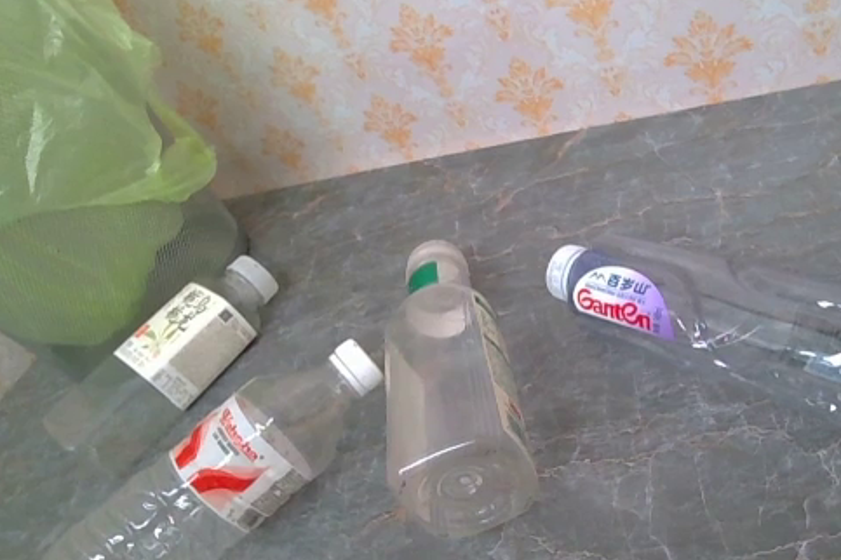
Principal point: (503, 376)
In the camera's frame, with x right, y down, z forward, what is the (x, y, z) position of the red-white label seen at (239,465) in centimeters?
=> -14.3, 4.8, 36.7
